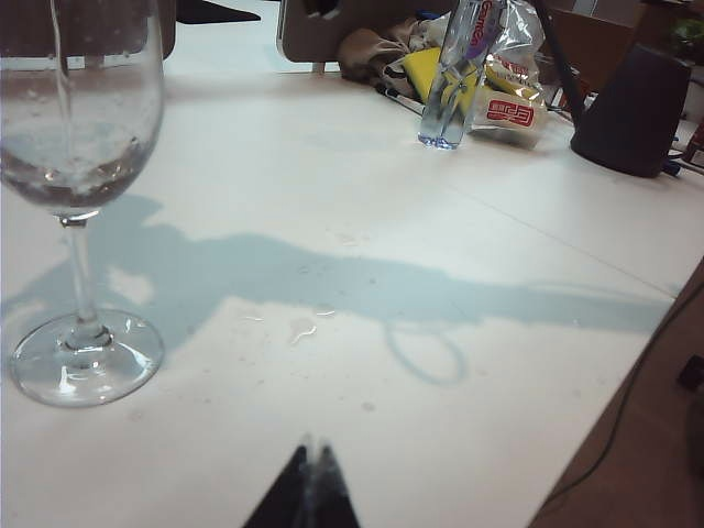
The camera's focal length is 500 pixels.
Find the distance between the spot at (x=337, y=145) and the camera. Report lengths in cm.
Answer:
63.0 cm
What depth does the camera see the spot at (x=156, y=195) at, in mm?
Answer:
436 mm
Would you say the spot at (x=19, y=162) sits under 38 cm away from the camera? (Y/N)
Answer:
Y
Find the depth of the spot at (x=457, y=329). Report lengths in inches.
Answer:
14.2 in
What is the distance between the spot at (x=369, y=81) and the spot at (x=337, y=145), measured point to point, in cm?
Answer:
35.2 cm
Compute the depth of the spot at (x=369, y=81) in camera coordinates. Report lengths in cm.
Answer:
92.4 cm
